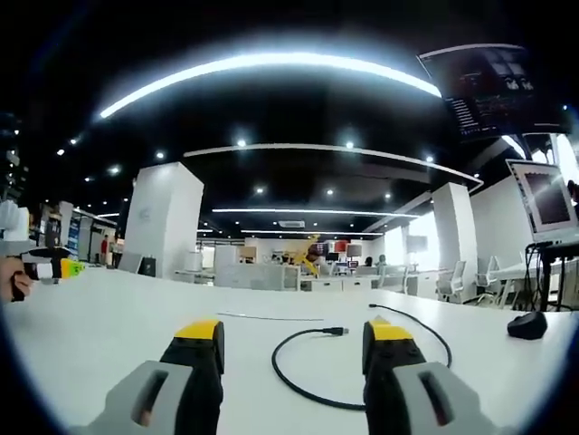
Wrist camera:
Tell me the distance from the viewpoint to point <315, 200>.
around 5.17 m
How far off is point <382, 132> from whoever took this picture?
around 2.47 m
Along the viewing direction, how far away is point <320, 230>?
around 5.72 m
